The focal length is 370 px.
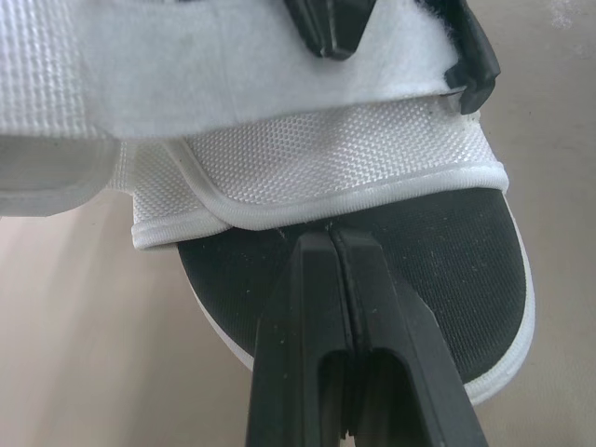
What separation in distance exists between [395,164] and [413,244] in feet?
0.074

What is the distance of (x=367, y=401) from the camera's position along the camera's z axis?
61mm

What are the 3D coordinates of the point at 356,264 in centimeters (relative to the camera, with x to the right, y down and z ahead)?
(1.1, 0.8, 7.1)

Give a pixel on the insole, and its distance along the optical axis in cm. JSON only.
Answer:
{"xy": [438, 270], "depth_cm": 9.7}

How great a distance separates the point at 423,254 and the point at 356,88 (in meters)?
0.047

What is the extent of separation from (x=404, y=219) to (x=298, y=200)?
0.030 m

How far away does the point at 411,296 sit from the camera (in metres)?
0.069

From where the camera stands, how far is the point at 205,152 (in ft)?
0.350

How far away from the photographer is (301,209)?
97 millimetres

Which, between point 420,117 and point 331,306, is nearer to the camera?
point 331,306

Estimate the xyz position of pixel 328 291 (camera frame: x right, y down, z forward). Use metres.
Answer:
(0.005, 0.012, 0.065)

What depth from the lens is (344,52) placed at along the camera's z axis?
7.6 centimetres

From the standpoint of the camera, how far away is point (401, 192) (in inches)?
3.79

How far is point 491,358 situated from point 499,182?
49mm

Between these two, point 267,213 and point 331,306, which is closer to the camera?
point 331,306

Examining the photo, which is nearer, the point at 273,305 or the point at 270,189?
the point at 273,305

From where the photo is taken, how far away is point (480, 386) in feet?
0.290

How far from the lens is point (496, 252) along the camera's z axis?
0.329ft
